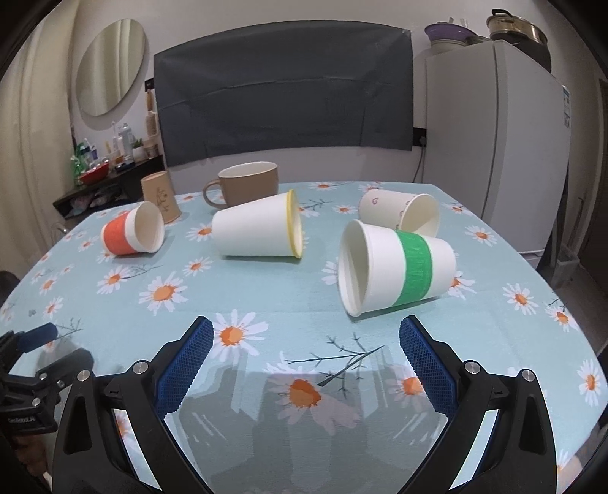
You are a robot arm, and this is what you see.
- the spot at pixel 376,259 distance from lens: 0.149 m
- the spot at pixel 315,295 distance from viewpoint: 0.210 m
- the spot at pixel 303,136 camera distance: 0.897 m
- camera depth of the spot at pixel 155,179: 0.330 m
